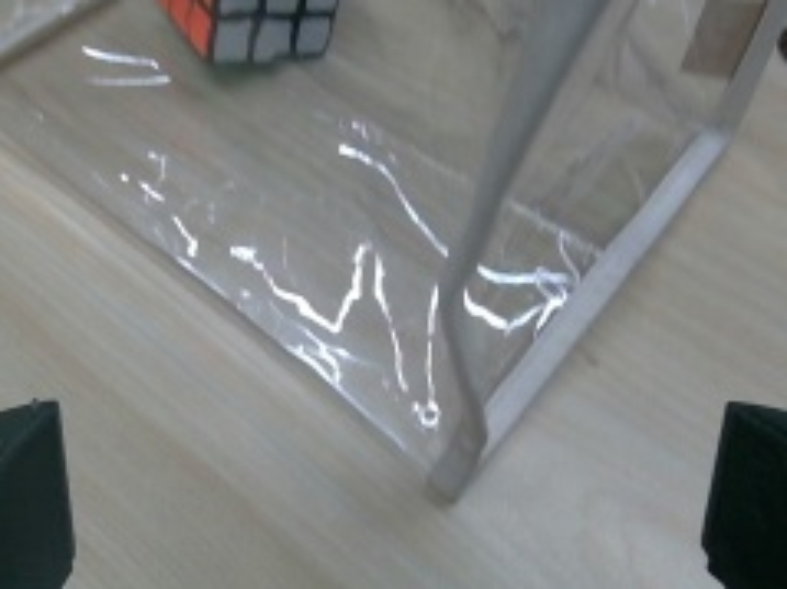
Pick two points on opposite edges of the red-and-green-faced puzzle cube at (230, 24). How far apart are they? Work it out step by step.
Actual size ≈ 6.1 cm
Edge pixels: (176, 24), (330, 24)
Apparent size = 330 - 176 = 154 px
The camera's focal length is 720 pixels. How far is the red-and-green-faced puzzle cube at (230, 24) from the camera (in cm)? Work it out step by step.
Depth = focal length · actual size / apparent size = 720 · 6.1 / 154 = 28.5 cm
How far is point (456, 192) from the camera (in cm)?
26.6
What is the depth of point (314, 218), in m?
0.26
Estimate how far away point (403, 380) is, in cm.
22.8
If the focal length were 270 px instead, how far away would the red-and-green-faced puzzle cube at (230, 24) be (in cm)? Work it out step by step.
Depth = focal length · actual size / apparent size = 270 · 6.1 / 154 = 10.7 cm
